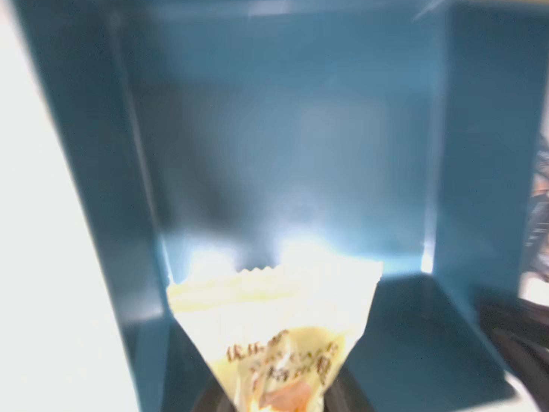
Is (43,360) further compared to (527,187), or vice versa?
(43,360)

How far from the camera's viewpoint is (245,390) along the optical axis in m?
0.06

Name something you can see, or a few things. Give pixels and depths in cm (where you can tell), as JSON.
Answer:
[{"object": "drawer", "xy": [295, 132], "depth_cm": 16.4}, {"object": "pale yellow cookie packet", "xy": [272, 318]}]

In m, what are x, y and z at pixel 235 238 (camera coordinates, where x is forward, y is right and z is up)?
(0.174, -0.028, -0.021)

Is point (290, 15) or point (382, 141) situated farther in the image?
point (382, 141)

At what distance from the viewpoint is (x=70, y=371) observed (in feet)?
0.63

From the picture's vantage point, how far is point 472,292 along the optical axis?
170 mm

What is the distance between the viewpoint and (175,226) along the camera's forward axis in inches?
6.53

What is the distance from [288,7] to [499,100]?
0.424 feet

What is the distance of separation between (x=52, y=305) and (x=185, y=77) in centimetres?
18.3

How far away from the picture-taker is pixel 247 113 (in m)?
0.16

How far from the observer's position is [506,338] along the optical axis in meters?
0.13

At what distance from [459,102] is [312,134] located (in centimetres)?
9.5

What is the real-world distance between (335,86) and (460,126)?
84 millimetres

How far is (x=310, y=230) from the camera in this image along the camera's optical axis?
181 mm

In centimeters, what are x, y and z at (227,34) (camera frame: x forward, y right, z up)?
(14.5, -2.7, 9.3)

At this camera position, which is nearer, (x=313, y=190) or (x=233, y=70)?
(x=233, y=70)

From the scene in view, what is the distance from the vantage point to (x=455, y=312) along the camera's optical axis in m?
0.18
